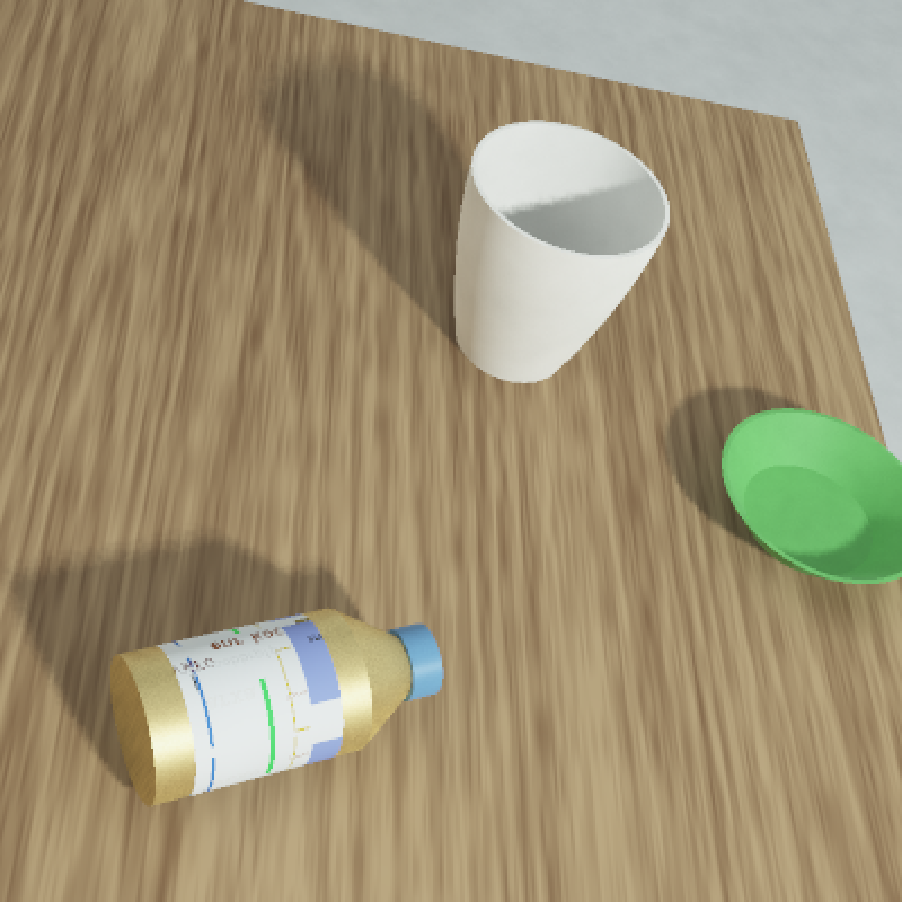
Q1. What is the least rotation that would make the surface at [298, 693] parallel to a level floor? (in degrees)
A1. Roughly 30°.

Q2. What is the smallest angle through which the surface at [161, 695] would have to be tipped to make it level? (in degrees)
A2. Roughly 7°.

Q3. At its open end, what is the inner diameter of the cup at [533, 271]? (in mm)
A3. Roughly 95 millimetres.

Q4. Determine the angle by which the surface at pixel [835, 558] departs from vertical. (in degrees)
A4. Roughly 90°.

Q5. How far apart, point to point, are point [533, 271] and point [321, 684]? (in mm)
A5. Roughly 236 millimetres.

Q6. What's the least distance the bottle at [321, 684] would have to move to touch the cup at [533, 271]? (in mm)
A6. Roughly 180 millimetres.

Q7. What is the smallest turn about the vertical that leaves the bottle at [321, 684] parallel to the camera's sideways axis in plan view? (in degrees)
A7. Roughly 24°.

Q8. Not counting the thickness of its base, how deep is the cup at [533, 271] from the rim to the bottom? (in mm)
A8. Roughly 102 millimetres.

